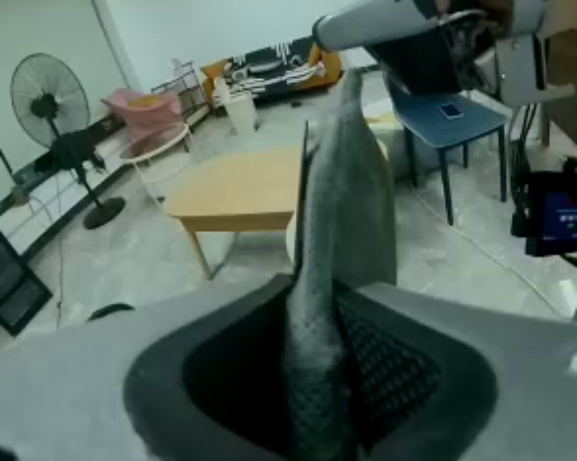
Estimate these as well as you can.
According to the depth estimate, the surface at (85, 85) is 2.7 m from the camera.
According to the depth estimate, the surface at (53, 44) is 2.3 m from the camera.
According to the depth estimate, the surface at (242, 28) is 3.3 m from the camera.
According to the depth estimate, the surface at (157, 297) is 1.6 m from the camera.
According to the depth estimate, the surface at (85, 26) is 2.5 m from the camera.
